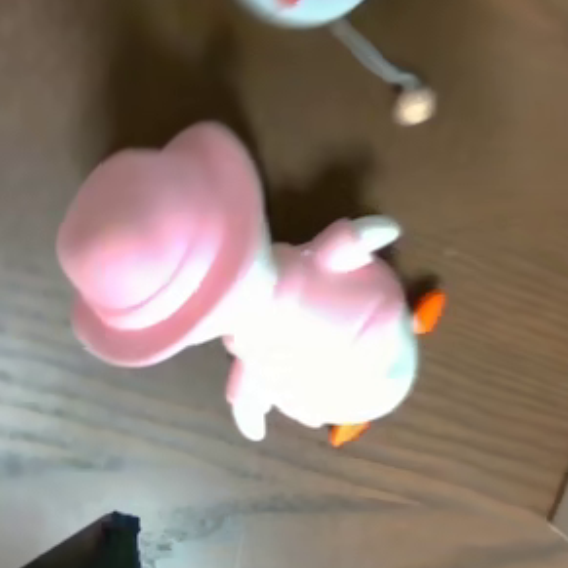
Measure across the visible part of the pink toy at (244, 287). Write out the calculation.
Real size ≈ 10.3 cm
Endpoints: (76, 196), (412, 378)
Size in pixels = √((412 - 76)² + (378 - 196)²) = 382 px
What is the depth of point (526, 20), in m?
0.22
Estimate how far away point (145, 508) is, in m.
0.22
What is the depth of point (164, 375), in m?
0.21
